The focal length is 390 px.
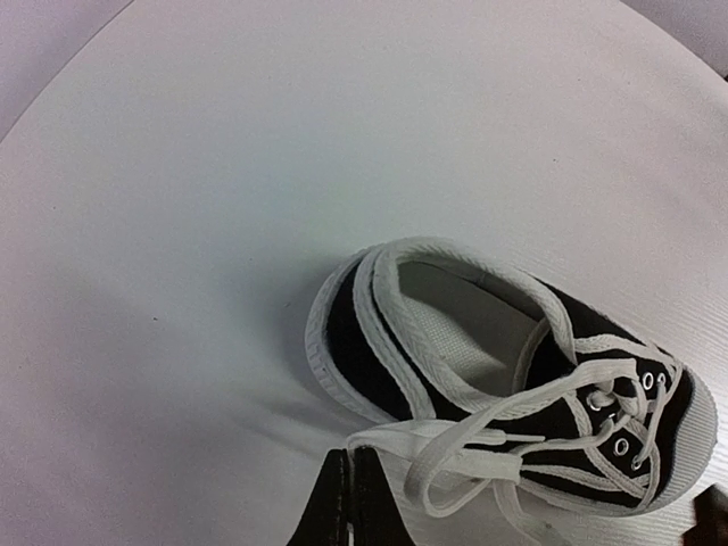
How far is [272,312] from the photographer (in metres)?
0.188

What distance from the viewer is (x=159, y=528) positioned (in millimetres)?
147

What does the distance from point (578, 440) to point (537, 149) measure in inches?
7.51

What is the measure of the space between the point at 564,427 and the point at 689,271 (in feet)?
0.697

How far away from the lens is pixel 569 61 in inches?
10.87

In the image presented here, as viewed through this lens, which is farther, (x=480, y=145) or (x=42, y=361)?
(x=480, y=145)

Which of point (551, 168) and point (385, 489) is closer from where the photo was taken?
point (385, 489)

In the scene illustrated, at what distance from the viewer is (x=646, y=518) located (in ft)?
0.522

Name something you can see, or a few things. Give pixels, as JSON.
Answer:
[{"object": "black sneaker", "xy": [512, 387]}]

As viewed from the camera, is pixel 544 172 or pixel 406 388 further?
pixel 544 172

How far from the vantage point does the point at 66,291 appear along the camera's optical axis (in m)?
0.182

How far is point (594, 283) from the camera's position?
0.680 feet

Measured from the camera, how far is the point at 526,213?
0.218 meters

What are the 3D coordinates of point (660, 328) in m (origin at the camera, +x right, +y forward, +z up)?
(0.206, 0.201, -0.041)

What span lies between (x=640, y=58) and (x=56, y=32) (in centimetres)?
58.2

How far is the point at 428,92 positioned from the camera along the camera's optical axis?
9.59 inches

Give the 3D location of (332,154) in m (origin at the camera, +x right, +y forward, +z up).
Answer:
(-0.012, 0.221, 0.066)

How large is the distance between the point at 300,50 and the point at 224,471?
0.270m
